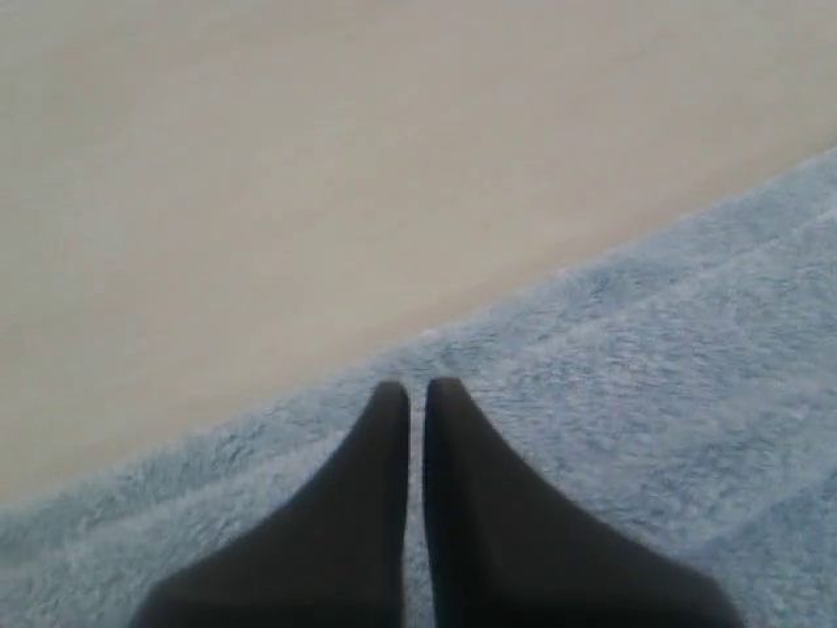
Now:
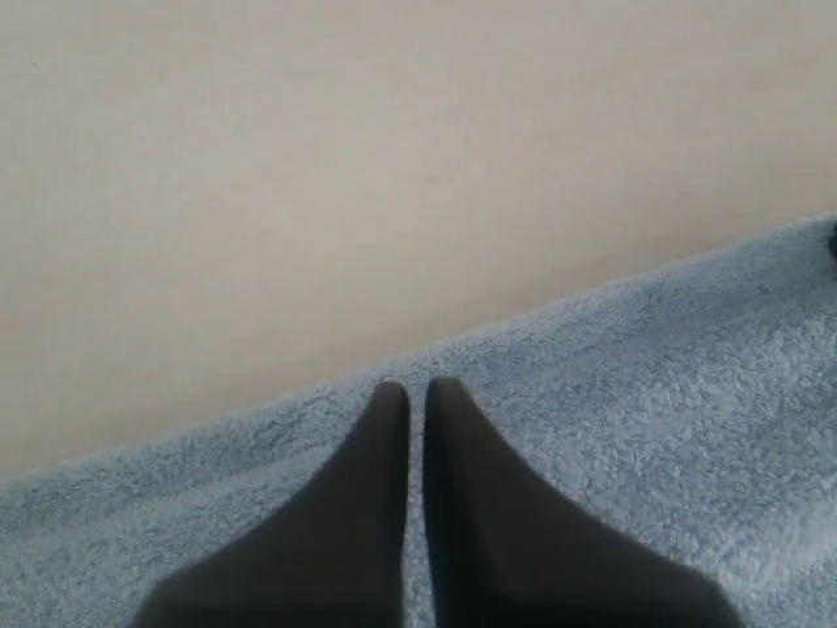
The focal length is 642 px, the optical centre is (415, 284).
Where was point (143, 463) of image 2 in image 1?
[105, 487]
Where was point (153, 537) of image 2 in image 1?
[116, 558]
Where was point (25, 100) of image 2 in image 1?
out of view
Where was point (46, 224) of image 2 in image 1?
out of view
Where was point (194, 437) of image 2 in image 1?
[155, 457]
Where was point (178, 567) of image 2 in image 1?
[142, 585]
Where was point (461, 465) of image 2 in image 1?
on the gripper
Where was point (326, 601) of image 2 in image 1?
on the gripper
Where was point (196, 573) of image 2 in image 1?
on the gripper
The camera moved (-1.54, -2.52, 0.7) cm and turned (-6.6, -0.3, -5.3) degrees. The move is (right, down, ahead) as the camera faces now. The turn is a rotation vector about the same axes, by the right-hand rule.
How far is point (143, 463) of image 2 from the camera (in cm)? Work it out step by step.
Match in image 1: (105, 487)
Lens distortion: small
With the camera's turn undone = (105, 487) rotated by (6.6, 0.3, 5.3) degrees = (104, 380)
Shift in y = 380 - 463 = -83 px
Pixels from centre = 380 - 284 = 96 px
Depth = (focal length * move down - pixels from centre * move ahead) / shift = (642 * (-2.52) - 96 * 0.7) / (-83) = (-1617.84 - 67.2) / (-83) = -1685.04 / (-83) = 20.3 cm
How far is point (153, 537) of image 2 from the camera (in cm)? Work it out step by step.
Match in image 1: (116, 558)
Lens distortion: small
With the camera's turn undone = (116, 558) rotated by (6.6, 0.3, 5.3) degrees = (112, 447)
Shift in y = 447 - 537 = -90 px
Pixels from centre = 447 - 284 = 163 px
Depth = (focal length * move down - pixels from centre * move ahead) / shift = (642 * (-2.52) - 163 * 0.7) / (-90) = (-1617.84 - 114.1) / (-90) = -1731.94 / (-90) = 19.2 cm
